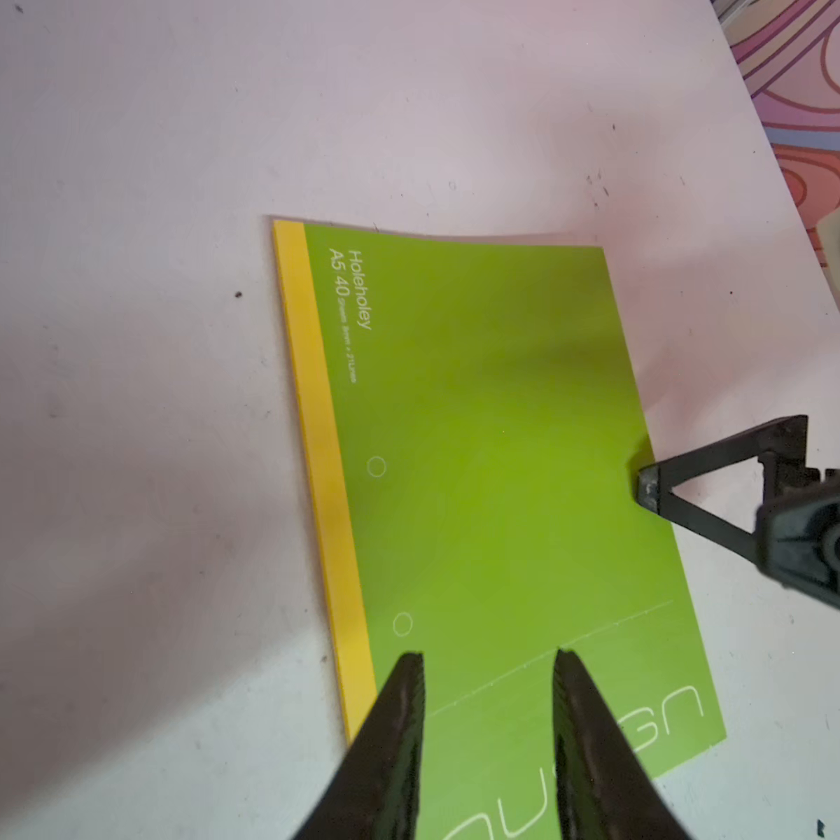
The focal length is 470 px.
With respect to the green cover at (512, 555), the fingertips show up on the left side of the frame.
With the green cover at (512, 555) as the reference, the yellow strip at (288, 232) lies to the left in the picture.
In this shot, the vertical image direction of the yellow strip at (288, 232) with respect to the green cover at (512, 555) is up.
